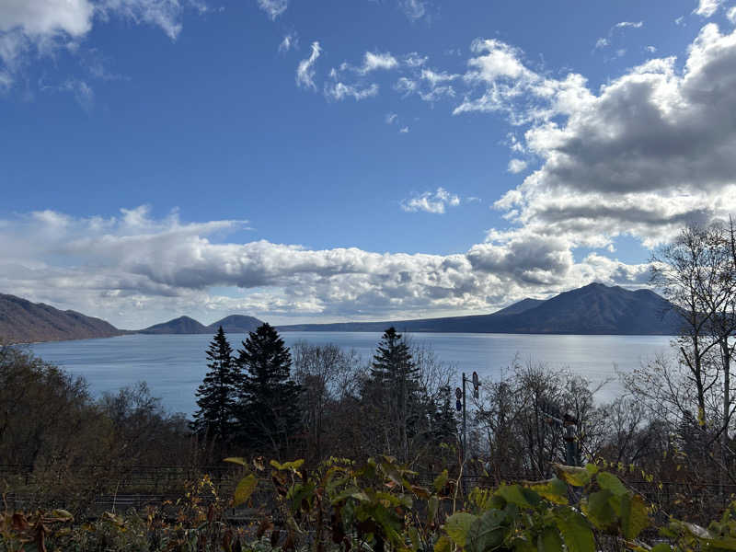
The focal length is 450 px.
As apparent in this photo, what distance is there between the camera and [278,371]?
3272 centimetres

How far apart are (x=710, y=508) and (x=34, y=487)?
32.8ft

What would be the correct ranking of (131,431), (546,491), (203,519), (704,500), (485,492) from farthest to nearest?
(131,431)
(704,500)
(203,519)
(485,492)
(546,491)

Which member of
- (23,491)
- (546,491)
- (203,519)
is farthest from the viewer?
(23,491)

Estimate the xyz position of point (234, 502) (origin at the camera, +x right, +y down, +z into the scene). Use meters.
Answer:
(-0.32, 0.54, 1.06)

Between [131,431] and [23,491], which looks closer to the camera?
[23,491]

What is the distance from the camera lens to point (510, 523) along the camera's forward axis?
750mm

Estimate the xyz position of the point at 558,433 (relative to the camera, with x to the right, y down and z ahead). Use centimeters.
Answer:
(696, 575, 1625)

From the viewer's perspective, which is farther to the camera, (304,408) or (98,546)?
(304,408)

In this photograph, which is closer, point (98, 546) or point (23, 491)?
point (98, 546)

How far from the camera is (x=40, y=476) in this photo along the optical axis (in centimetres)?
926

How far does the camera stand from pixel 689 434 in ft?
24.8

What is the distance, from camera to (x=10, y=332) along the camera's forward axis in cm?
2380

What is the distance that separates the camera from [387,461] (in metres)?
1.17

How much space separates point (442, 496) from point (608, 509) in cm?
65

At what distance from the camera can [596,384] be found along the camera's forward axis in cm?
6638

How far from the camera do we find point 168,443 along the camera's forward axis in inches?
1375

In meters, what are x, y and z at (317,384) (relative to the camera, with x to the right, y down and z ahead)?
(-3.95, 8.52, 35.09)

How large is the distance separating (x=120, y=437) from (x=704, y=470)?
29.2 meters

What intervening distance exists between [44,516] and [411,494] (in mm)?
1083

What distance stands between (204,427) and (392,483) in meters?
34.6

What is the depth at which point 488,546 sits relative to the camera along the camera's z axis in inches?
29.5

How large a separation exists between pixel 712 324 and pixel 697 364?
145 centimetres
